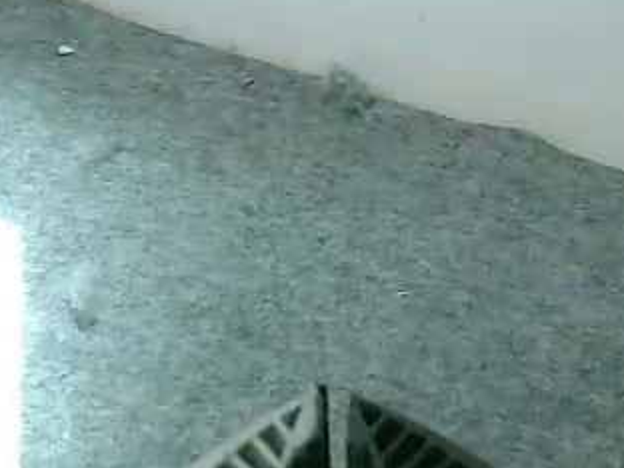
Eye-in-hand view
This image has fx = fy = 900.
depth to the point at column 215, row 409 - 11.5 inches
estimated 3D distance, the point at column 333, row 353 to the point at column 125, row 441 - 2.8 inches
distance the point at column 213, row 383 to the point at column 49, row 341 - 2.2 inches
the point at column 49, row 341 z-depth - 12.2 inches
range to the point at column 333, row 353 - 12.1 inches
